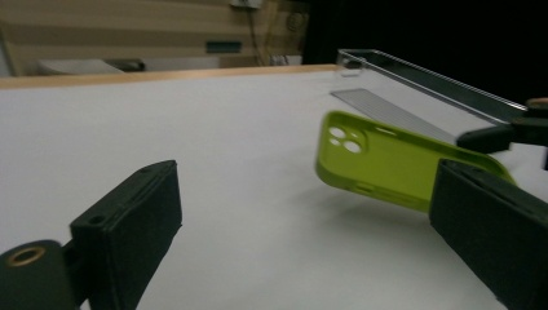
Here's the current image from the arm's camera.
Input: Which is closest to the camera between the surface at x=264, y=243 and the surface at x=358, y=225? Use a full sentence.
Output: Comparing the surface at x=264, y=243 with the surface at x=358, y=225, the nearer to the camera is the surface at x=264, y=243.
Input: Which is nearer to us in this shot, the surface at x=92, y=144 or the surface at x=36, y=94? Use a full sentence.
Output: Comparing the surface at x=92, y=144 and the surface at x=36, y=94, the smaller distance from the camera belongs to the surface at x=92, y=144.
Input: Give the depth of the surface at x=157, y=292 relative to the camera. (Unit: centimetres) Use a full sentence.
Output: The surface at x=157, y=292 lies at roughly 16.0 centimeters from the camera.
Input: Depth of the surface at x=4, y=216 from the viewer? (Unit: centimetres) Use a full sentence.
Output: From the look of it, the surface at x=4, y=216 is 18.6 centimeters from the camera.
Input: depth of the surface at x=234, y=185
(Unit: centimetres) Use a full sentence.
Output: From the lens, the surface at x=234, y=185 is about 24.9 centimeters away.
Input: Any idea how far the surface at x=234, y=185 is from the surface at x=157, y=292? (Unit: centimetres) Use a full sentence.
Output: distance from the surface at x=234, y=185 to the surface at x=157, y=292 is roughly 10.8 centimeters
